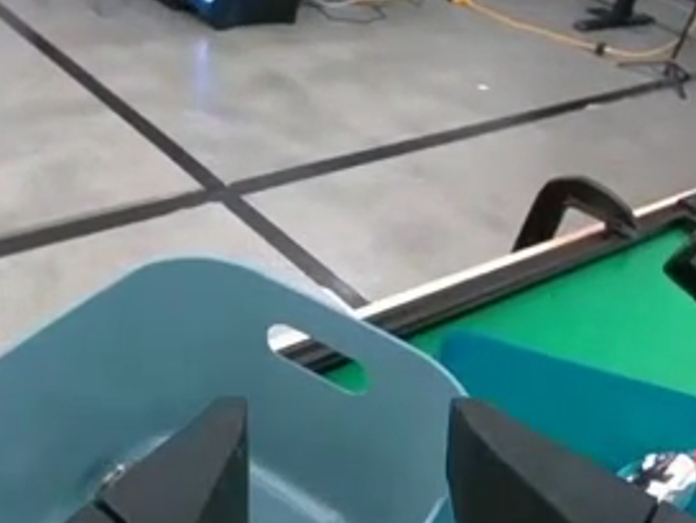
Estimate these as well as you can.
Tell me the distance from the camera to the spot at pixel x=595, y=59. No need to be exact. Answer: It's 13 ft away.
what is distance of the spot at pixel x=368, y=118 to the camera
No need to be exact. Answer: Somewhere near 9 ft.
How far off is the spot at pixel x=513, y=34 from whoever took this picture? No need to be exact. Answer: 13 ft from the camera.
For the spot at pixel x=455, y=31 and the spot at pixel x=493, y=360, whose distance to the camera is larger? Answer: The spot at pixel x=455, y=31, by depth.
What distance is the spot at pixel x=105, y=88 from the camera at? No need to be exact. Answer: 9 ft.
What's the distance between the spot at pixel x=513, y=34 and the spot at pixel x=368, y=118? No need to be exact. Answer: 5 ft
